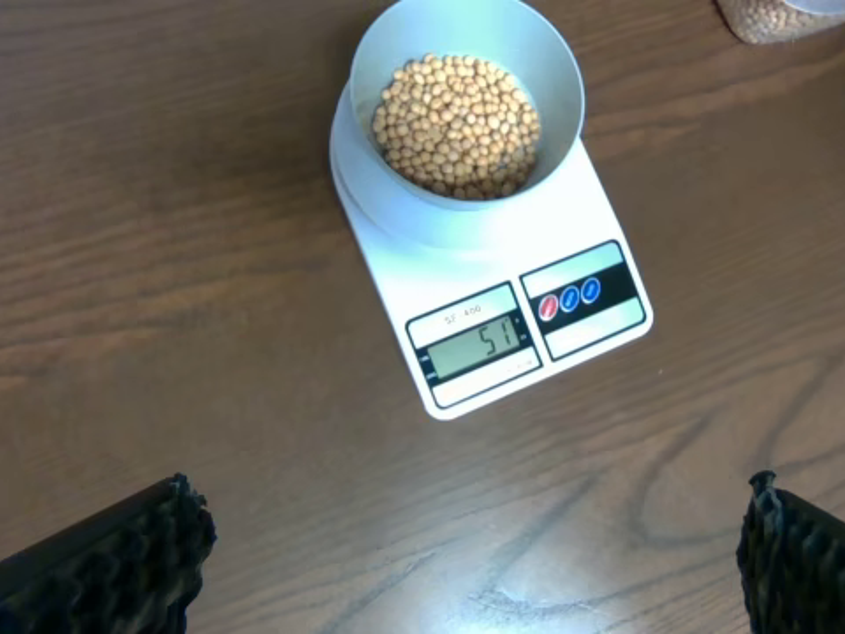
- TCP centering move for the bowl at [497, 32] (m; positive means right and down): [0.01, -0.07]
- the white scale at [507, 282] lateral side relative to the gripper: right
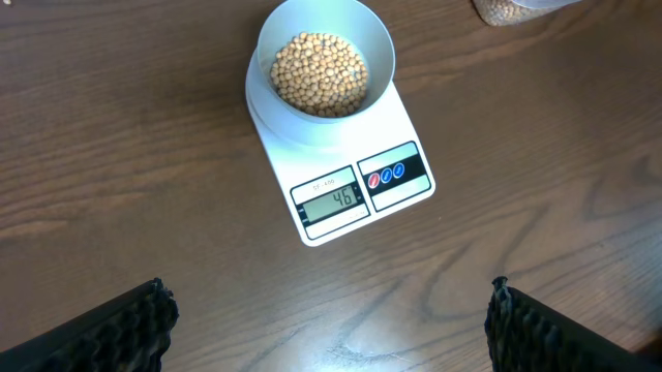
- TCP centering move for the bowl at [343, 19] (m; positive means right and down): [0.01, -0.07]
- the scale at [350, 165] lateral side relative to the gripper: right
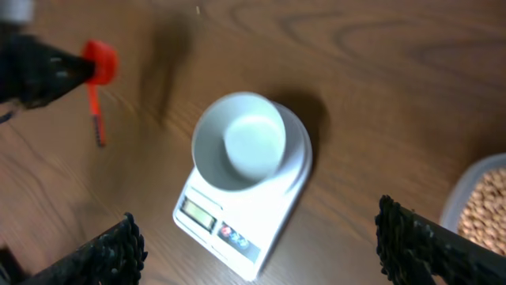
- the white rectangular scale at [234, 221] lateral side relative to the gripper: left
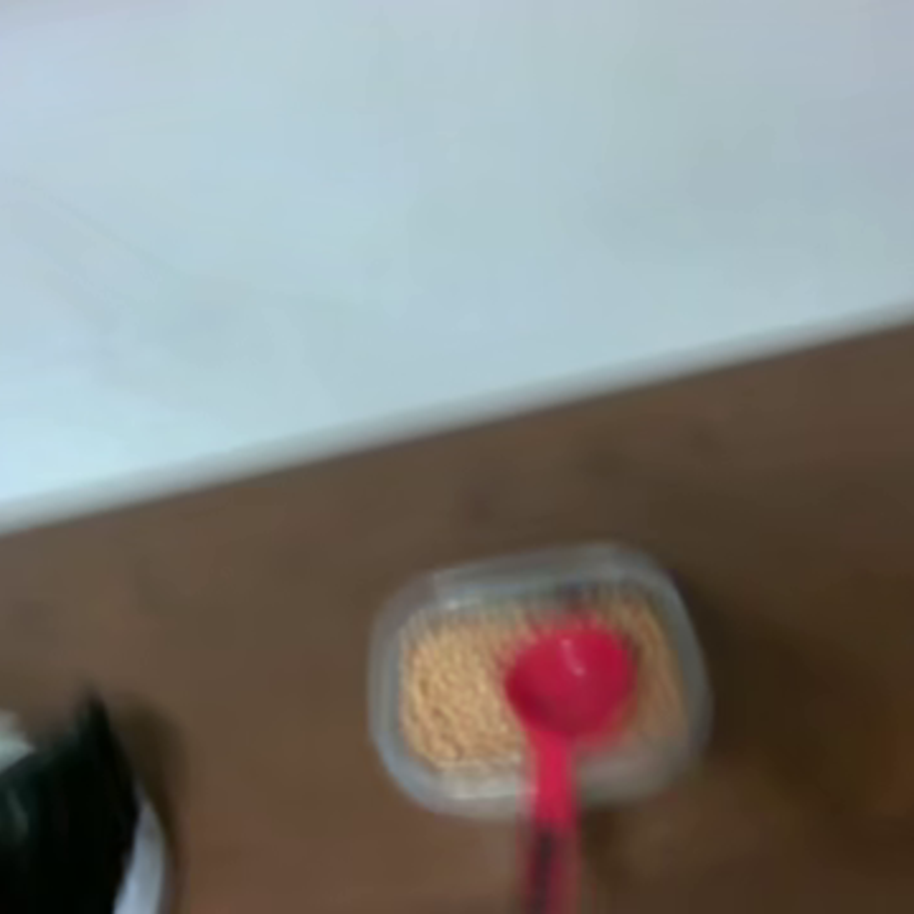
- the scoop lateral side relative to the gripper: right
